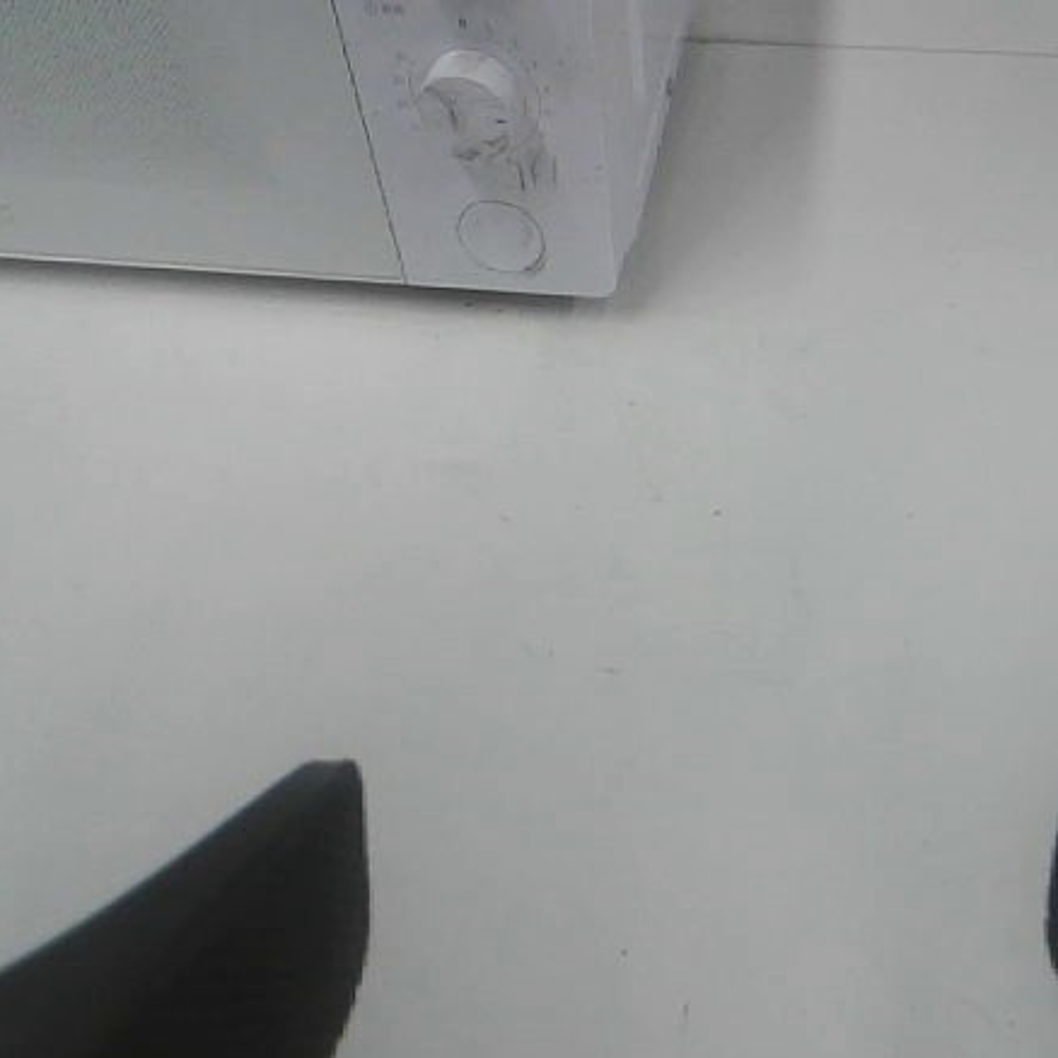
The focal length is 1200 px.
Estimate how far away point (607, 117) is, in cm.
46.5
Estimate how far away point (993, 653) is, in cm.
42.2
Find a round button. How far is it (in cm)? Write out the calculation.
Pixel: (503, 240)
Edges: (460, 236), (542, 236)
Size in the image = 542 - 460 = 82 px
Actual size ~ 3.5 cm
Distance from the camera = focal length * actual size / size in the image = 1200 * 3.5 / 82 = 51.2 cm
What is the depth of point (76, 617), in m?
0.439
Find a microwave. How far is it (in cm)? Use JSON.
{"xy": [411, 143], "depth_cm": 47.2}
